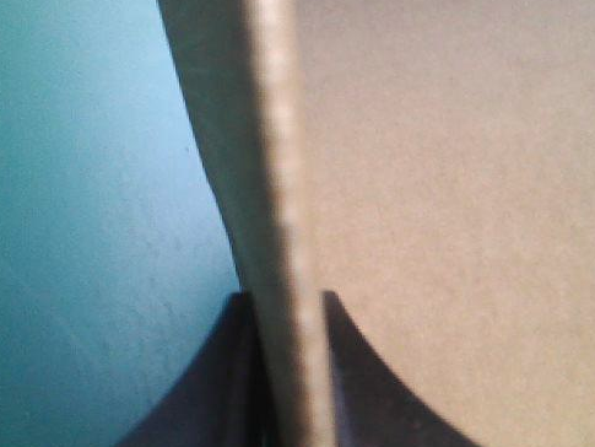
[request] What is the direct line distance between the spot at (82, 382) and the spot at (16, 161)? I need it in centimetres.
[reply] 11.7 centimetres or so.
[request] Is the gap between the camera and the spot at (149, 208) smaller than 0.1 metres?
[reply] no
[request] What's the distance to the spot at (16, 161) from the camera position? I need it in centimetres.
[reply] Its depth is about 30.8 centimetres.
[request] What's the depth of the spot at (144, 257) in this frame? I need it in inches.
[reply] It's about 12.0 inches away.
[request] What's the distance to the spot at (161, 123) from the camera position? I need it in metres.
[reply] Roughly 0.328 metres from the viewpoint.
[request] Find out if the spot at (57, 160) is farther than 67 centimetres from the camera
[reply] no
